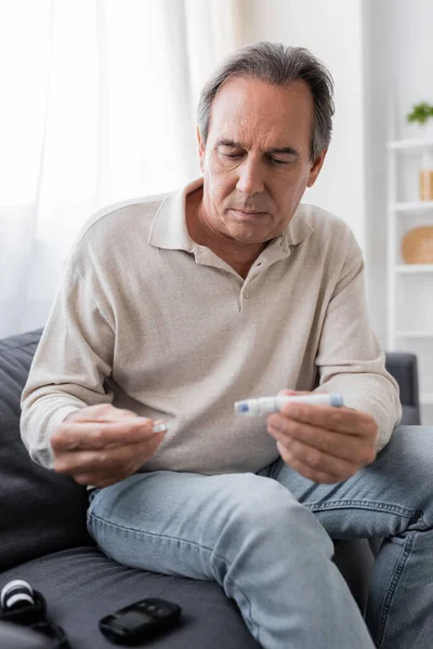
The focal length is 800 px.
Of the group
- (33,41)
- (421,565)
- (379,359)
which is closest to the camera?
(421,565)

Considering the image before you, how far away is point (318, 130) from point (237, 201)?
22 centimetres

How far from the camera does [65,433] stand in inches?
42.8

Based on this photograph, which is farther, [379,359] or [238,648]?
[379,359]

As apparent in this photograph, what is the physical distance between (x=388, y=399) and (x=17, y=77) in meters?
1.12

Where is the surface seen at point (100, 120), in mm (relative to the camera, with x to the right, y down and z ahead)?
(-316, -553, 2172)

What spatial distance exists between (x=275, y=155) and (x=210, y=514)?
606 millimetres

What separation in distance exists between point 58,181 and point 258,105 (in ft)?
2.78

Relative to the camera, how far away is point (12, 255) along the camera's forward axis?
1.83m

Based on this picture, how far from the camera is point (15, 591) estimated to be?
106cm

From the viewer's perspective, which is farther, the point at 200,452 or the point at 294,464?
the point at 200,452

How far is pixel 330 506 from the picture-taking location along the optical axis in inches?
51.9

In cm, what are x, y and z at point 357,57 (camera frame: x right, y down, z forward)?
(58, -109, 328)

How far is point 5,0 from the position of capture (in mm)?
1794

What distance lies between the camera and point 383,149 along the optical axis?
374 cm

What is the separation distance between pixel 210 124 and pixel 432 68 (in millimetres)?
2569

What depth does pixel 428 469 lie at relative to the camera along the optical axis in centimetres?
127

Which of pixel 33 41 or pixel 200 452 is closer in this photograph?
pixel 200 452

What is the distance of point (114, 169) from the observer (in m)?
2.33

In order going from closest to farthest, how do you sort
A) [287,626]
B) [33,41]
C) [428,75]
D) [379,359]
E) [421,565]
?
[287,626] → [421,565] → [379,359] → [33,41] → [428,75]

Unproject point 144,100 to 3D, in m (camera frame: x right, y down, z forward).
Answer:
(-0.22, -0.69, 2.46)

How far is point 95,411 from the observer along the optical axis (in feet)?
3.64

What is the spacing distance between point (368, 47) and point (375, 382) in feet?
8.31
